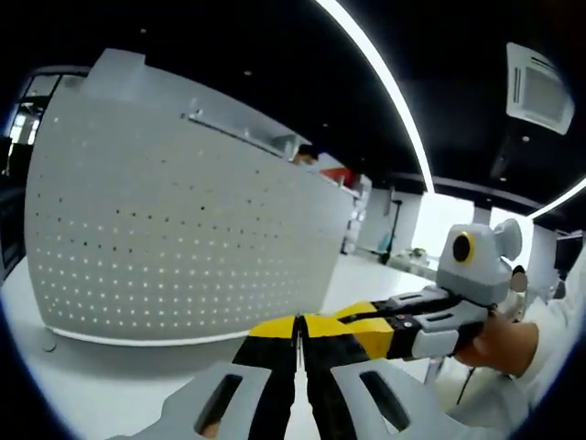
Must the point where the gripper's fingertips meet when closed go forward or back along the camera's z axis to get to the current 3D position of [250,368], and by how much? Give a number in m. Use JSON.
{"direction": "back", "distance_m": 0.071}

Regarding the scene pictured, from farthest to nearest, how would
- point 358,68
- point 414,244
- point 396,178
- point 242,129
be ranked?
point 396,178 → point 414,244 → point 242,129 → point 358,68

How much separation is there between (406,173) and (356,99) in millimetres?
2657

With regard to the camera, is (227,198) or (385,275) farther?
(385,275)

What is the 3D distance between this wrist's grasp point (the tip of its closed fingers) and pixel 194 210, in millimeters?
209

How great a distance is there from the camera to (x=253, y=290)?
36.2cm

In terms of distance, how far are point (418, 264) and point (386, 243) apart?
1307 millimetres

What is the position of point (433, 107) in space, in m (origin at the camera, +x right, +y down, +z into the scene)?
(1.915, -1.623, 1.827)

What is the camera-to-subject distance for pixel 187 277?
265 millimetres

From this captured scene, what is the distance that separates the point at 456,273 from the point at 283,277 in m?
0.341

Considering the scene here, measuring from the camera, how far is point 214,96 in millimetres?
2201

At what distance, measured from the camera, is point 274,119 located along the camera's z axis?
3007 millimetres

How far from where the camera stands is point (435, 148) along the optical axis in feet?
8.883

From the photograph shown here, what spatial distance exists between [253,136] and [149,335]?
3.066 metres

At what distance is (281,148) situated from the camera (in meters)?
2.902

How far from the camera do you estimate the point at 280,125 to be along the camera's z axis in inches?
123.44

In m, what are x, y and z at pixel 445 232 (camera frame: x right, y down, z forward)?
(3.690, 0.191, 3.764)

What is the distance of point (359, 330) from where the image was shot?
0.103 metres

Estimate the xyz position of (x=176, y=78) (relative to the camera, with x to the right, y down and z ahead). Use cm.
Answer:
(-163.2, -199.4, 170.6)

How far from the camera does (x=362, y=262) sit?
1.673m

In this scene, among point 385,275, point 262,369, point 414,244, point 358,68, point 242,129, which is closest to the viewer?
point 262,369

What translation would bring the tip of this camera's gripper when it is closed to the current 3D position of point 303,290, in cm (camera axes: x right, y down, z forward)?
(2.2, 11.4, 34.6)

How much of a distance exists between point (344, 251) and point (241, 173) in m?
1.903

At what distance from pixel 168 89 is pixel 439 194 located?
234.49 inches

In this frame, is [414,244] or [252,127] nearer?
[252,127]

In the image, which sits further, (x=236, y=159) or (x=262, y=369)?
(x=236, y=159)

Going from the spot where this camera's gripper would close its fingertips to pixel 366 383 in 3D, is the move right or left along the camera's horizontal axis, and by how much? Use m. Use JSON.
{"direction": "right", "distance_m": 0.026}
